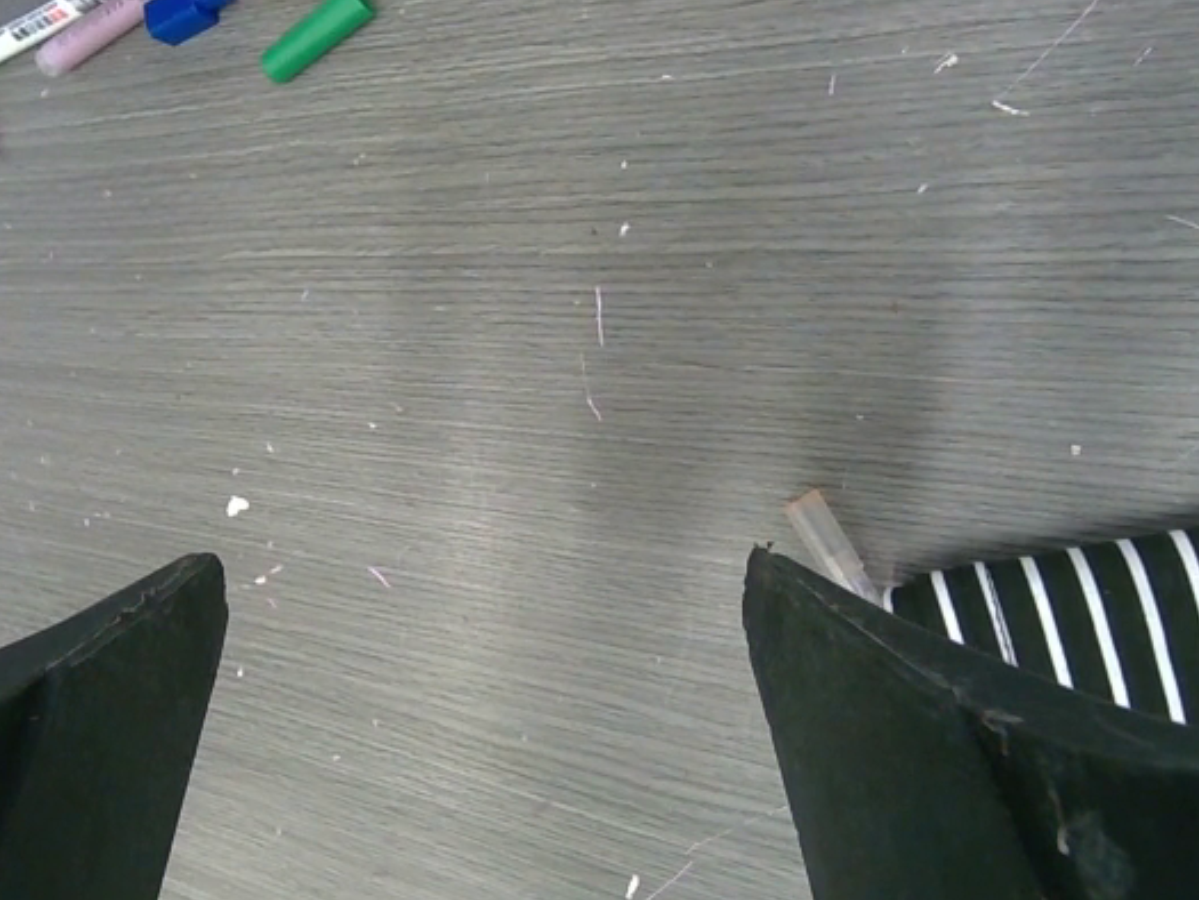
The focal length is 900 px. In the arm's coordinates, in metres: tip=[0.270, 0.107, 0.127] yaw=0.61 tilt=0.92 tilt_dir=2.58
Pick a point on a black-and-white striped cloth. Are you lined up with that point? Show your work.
Black-and-white striped cloth: at (1122, 620)
Going straight down, the gripper lands at: (667, 503)
Offset right in the picture ≈ 0.105 m
Offset up in the picture ≈ -0.019 m
Picture right, in the arm's axes = (cos(yaw), sin(yaw)) = (cos(0.61), sin(0.61)) = (0.820, 0.573)
Picture up, in the arm's axes = (-sin(yaw), cos(yaw)) = (-0.573, 0.820)
Move = offset right × picture right + offset up × picture up = 0.105 × (0.820, 0.573) + (-0.019) × (-0.573, 0.820) = (0.097, 0.045) m
Target = tip + move = (0.270, 0.107) + (0.097, 0.045) = (0.367, 0.152) m
Distance to move = √(0.097² + 0.045²) = 0.107 m
Lined up (within 0.02 m)? 0.107 ≥ 0.02, so no
